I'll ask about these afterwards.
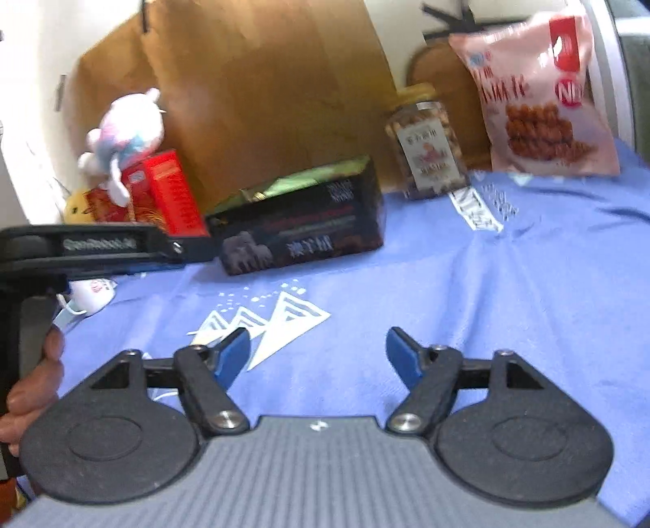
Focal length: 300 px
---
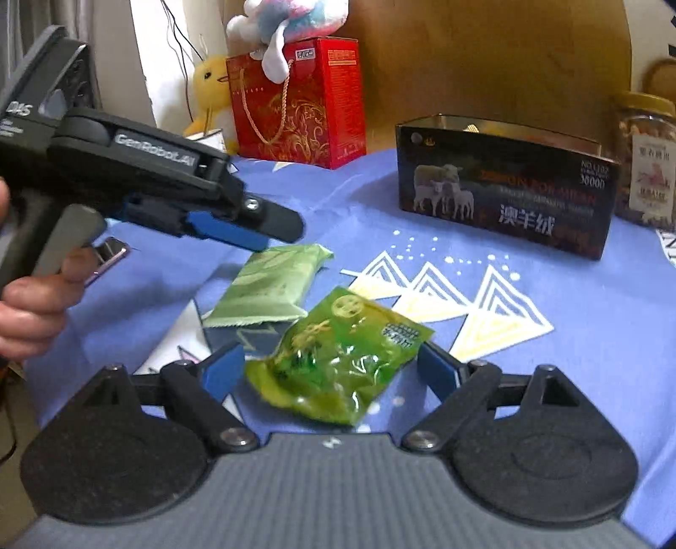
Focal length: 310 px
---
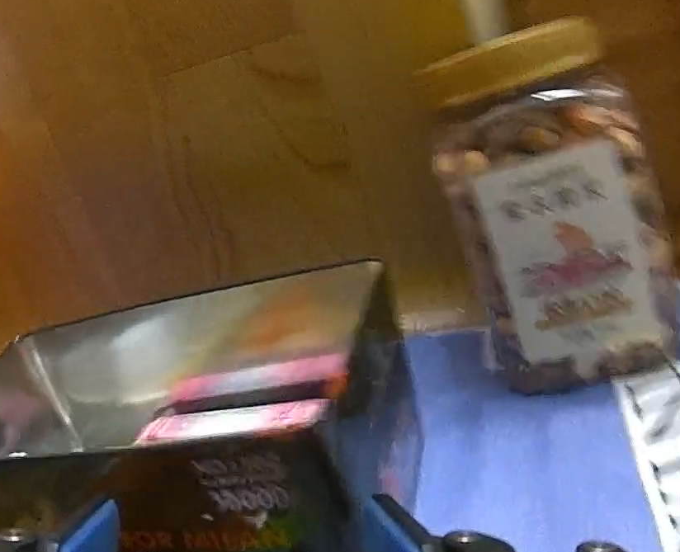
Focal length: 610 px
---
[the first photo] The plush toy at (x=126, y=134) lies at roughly 378 millimeters from the camera.
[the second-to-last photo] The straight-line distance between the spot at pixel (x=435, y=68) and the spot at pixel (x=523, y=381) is 421 millimeters.
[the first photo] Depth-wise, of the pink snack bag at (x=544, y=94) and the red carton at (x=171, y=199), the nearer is the pink snack bag.
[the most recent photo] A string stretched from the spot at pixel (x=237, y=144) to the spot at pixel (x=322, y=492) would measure 206 millimeters.
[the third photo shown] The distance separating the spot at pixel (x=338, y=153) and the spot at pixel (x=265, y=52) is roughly 62 millimeters.
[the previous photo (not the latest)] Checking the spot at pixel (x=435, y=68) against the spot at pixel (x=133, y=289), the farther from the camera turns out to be the spot at pixel (x=435, y=68).
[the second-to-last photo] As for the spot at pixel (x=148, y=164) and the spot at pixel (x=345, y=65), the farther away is the spot at pixel (x=345, y=65).
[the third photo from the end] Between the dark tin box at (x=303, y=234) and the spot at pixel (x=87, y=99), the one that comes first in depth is the dark tin box at (x=303, y=234).
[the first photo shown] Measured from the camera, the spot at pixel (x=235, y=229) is 340 millimeters away.
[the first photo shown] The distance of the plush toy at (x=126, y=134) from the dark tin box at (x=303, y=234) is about 344 millimeters.
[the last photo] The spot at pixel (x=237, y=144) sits 308 millimeters from the camera.
